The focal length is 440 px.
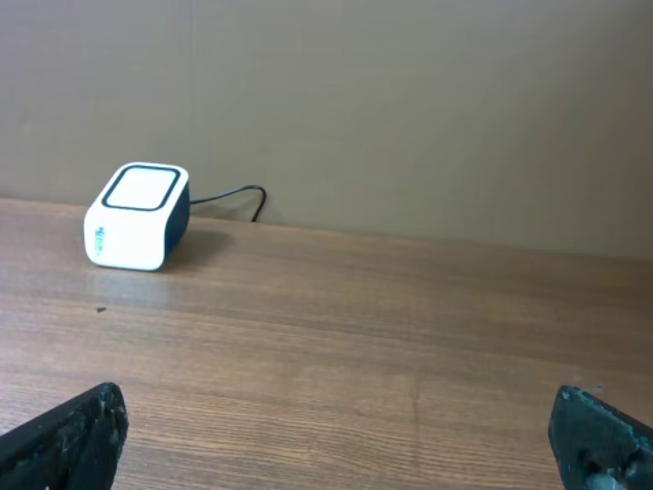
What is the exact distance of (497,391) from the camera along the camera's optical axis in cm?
36.3

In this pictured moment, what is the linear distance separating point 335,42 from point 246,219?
0.268 meters

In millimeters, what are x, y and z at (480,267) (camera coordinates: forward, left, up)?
(566, -200, -29)

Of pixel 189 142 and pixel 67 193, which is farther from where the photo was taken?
pixel 67 193

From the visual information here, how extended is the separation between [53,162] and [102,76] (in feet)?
0.493

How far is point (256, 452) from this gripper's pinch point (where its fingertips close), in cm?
23.0

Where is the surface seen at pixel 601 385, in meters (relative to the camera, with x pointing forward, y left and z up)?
(0.378, -0.242, -0.124)

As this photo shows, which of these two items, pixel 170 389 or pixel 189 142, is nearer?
pixel 170 389

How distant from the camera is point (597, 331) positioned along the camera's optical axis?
0.454 metres

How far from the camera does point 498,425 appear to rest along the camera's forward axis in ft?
1.085

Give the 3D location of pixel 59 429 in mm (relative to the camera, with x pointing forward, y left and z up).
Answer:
(74, 44, -31)

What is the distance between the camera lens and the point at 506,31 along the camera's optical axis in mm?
518

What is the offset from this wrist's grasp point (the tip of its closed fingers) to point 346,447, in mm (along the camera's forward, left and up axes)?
(209, -11, -105)

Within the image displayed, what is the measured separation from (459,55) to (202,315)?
1.394ft

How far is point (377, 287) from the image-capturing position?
49.9 centimetres

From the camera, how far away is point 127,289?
459mm

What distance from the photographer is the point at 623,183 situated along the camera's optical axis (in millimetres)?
582

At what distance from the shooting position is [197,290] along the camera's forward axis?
46.8cm

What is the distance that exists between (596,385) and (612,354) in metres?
0.062

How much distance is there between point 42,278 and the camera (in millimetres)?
466

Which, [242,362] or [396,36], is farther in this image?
[396,36]

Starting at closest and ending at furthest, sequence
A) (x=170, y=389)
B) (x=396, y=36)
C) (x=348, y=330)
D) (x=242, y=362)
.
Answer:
(x=170, y=389), (x=242, y=362), (x=348, y=330), (x=396, y=36)

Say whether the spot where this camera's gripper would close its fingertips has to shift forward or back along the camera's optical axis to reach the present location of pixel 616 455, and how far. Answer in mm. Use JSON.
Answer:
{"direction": "back", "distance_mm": 23}

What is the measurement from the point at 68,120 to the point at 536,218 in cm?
65.9

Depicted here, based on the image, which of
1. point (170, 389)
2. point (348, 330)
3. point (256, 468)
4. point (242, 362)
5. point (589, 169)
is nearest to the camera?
point (256, 468)

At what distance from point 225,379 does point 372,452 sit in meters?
0.128

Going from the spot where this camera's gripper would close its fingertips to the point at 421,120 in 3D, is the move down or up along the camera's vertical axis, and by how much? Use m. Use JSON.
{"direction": "up", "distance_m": 0.196}
